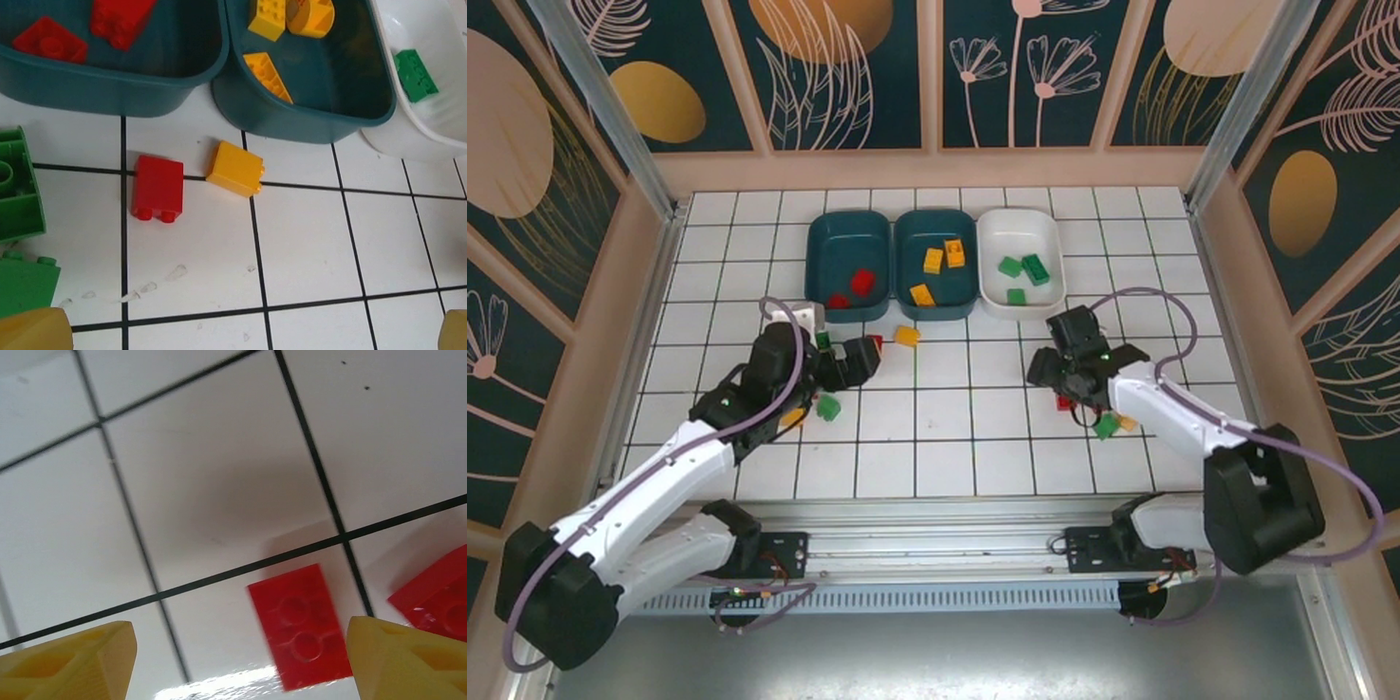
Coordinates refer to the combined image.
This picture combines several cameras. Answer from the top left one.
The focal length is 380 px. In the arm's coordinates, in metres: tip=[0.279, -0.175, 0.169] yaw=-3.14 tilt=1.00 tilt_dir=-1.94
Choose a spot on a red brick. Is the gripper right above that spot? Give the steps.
Red brick: at (157, 187)
Going straight down, the gripper lands at: (120, 348)
Error right in the image ~ 0.006 m
Error up in the image ~ 0.100 m
Image right, in the arm's axes = (cos(yaw), sin(yaw)) = (cos(-3.14), sin(-3.14)) = (-1.000, -0.002)
Image up, in the arm's axes = (-sin(yaw), cos(yaw)) = (0.002, -1.000)
Move = error right * image right + error up * image up = 0.006 * (-1.000, -0.002) + 0.100 * (0.002, -1.000) = (-0.006, -0.100) m
Target = tip + move = (0.279, -0.175) + (-0.006, -0.100) = (0.273, -0.275) m
Distance to move = sqrt((-0.006)**2 + (-0.100)**2) = 0.100 m
Lined up (within 0.02 m)? 0.100 >= 0.02, so no
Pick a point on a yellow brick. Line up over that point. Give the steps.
Yellow brick: at (235, 168)
Going straight down, the gripper lands at: (120, 348)
Error right in the image ~ 0.063 m
Error up in the image ~ 0.129 m
Image right, in the arm's axes = (cos(yaw), sin(yaw)) = (cos(-3.14), sin(-3.14)) = (-1.000, -0.002)
Image up, in the arm's axes = (-sin(yaw), cos(yaw)) = (0.002, -1.000)
Move = error right * image right + error up * image up = 0.063 * (-1.000, -0.002) + 0.129 * (0.002, -1.000) = (-0.063, -0.129) m
Target = tip + move = (0.279, -0.175) + (-0.063, -0.129) = (0.216, -0.304) m
Distance to move = sqrt((-0.063)**2 + (-0.129)**2) = 0.144 m
Already lined up (within 0.02 m)? 0.144 >= 0.02, so no
